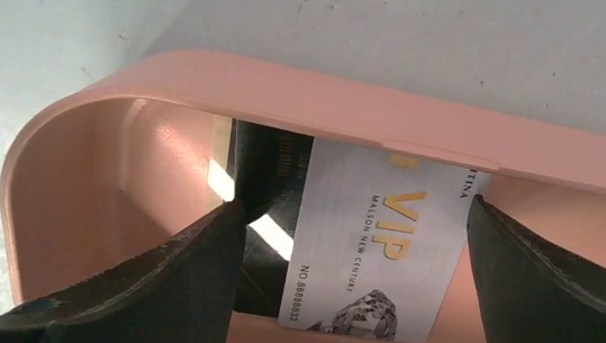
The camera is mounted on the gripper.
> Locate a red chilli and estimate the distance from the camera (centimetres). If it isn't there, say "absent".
absent
> Determine whether the pink tray at (419, 127) is positioned at a distance of less than 4.2 cm from the camera. If it isn't there, say "absent".
no
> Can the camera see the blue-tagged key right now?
no
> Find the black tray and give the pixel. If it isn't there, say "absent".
absent
